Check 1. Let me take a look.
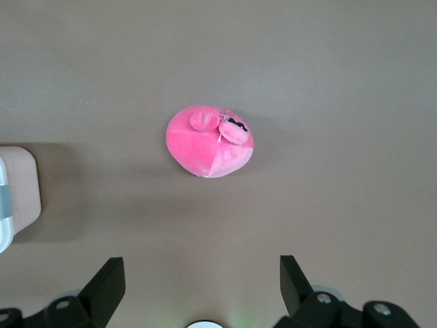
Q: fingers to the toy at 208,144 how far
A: 13.6 in from the fingertips.
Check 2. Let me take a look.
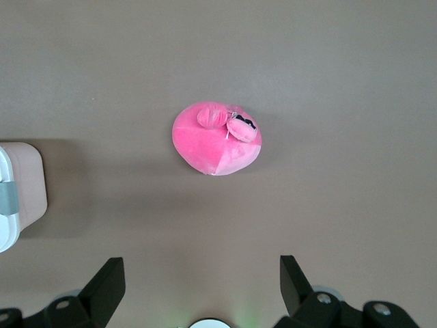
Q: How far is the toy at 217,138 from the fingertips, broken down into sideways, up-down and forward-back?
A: Approximately 0.4 in to the right, 2.7 in up and 12.9 in forward.
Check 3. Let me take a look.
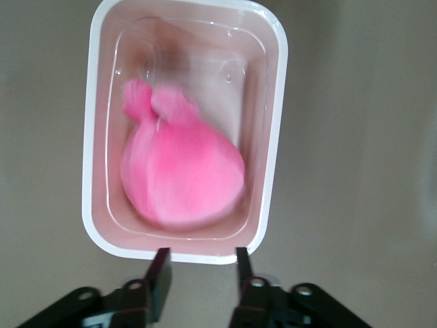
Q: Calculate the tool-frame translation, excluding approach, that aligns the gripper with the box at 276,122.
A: You'd go 3.3 in to the right and 3.7 in up.
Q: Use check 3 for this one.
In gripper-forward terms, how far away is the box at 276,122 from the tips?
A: It's 7.3 in.
